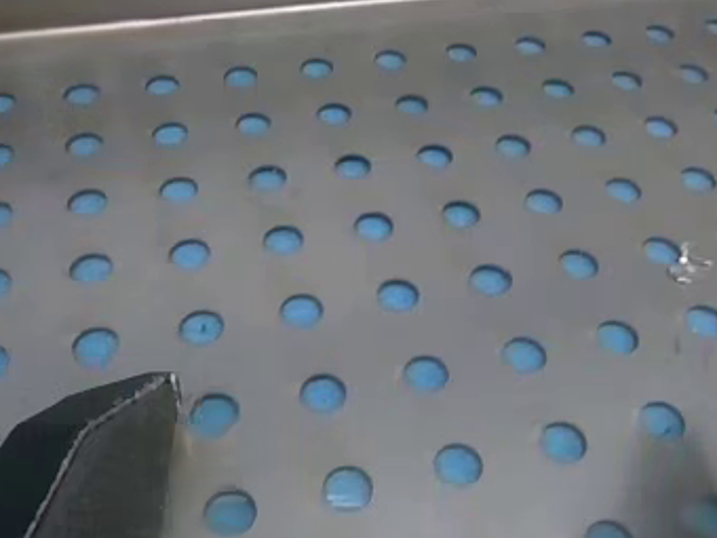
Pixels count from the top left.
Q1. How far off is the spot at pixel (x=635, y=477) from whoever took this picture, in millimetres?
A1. Around 104 mm.

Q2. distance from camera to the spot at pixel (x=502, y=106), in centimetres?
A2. It's 15.1 cm away.

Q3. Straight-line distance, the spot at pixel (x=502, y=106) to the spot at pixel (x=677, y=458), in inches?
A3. About 2.8 in.

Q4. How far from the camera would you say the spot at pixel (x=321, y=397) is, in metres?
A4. 0.110 m, roughly.

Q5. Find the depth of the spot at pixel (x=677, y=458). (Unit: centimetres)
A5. I'd estimate 10.6 cm.

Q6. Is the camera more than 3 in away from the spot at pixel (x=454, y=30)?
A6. Yes

